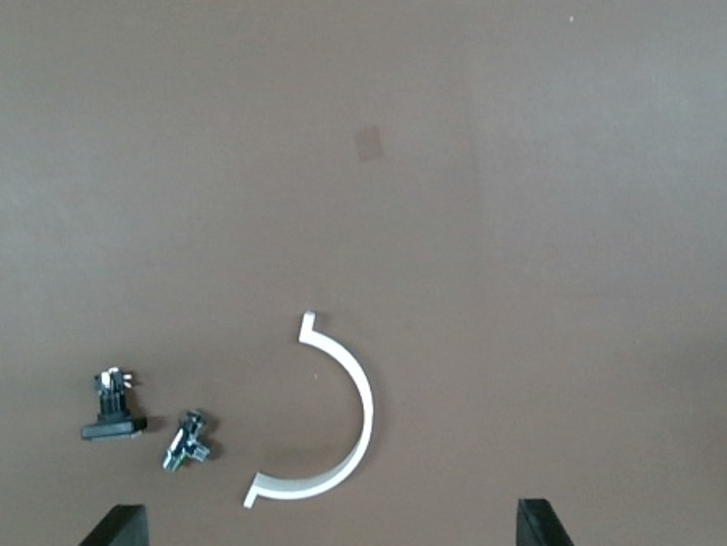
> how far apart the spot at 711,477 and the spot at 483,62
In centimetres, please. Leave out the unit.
45.0
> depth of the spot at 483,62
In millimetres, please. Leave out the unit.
568
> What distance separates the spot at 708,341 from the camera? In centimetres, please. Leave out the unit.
58.0
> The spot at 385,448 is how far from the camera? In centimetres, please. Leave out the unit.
60.1
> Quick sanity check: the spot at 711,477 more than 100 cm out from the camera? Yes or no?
No
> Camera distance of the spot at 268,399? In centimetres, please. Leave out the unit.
60.3
